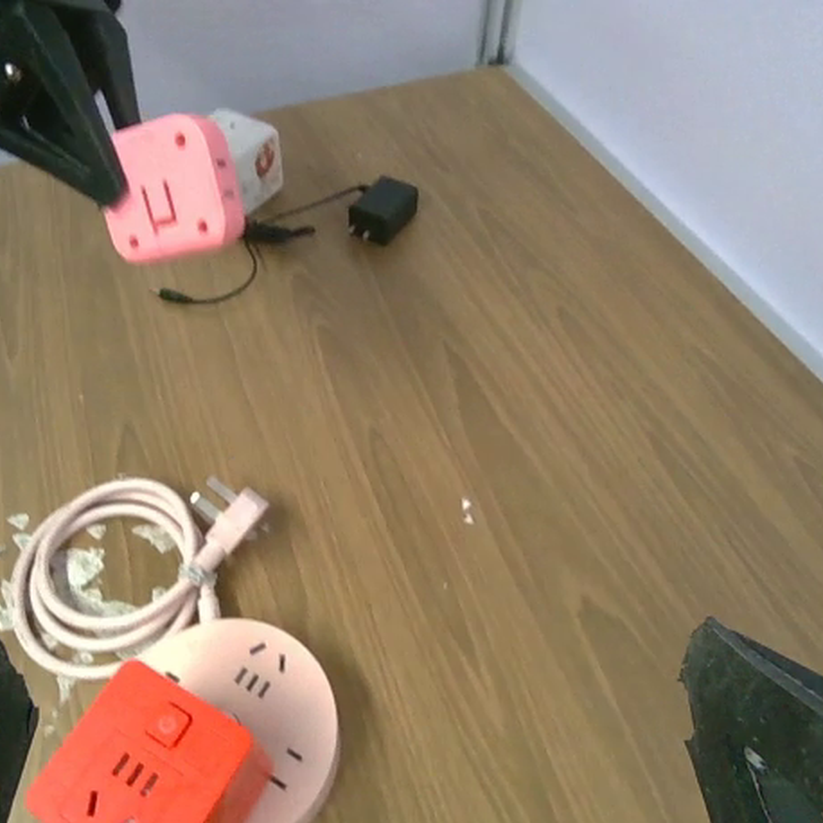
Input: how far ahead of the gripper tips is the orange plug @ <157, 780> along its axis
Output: About 91 mm.
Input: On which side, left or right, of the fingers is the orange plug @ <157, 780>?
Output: That's left.
